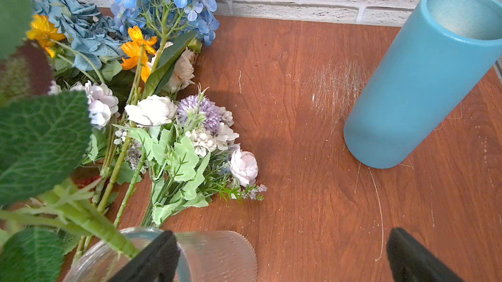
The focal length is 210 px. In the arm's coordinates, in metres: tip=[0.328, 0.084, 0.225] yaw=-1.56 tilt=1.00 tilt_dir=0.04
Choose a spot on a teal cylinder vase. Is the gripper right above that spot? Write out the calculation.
Teal cylinder vase: at (428, 78)
Going straight down, the gripper lands at: (286, 249)
Gap right in the picture ≈ 0.125 m
Gap up in the picture ≈ 0.116 m
Picture right, in the arm's axes = (cos(yaw), sin(yaw)) = (cos(-1.56), sin(-1.56)) = (0.011, -1.000)
Picture up, in the arm's axes = (-sin(yaw), cos(yaw)) = (1.000, 0.011)
Move = gap right · picture right + gap up · picture up = 0.125 · (0.011, -1.000) + 0.116 · (1.000, 0.011) = (0.117, -0.124) m
Goal = tip + move = (0.328, 0.084) + (0.117, -0.124) = (0.445, -0.040) m
Length of the move = √(0.117² + (-0.124)²) = 0.170 m
Lined up (within 0.02 m)? 0.170 ≥ 0.02, so no
